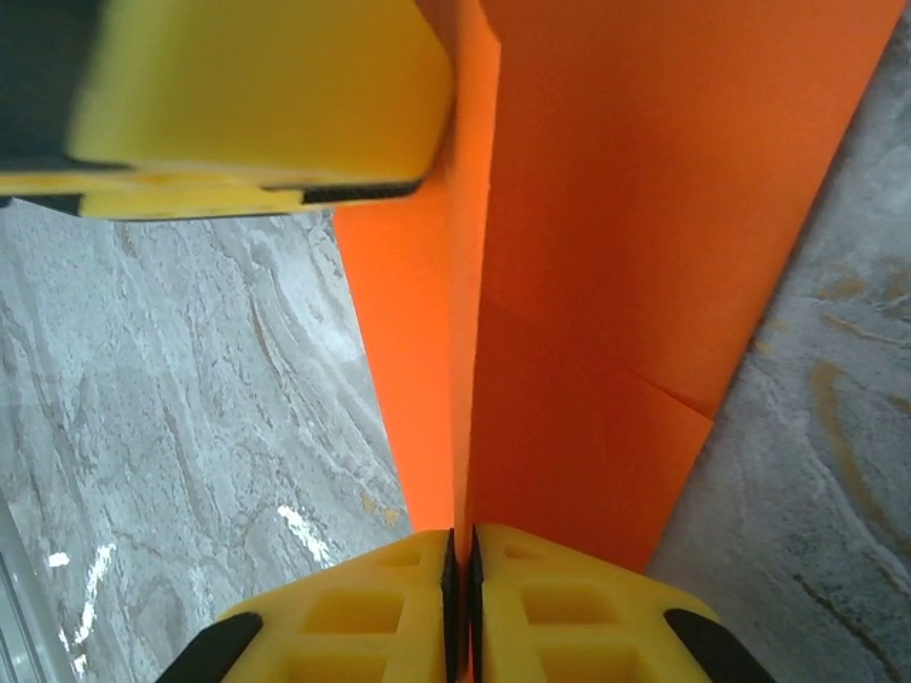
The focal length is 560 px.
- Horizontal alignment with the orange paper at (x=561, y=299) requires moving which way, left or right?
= right
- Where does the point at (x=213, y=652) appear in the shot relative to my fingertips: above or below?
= below
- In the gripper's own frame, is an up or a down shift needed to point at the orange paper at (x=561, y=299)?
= up
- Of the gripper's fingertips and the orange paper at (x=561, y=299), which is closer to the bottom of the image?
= the gripper's fingertips
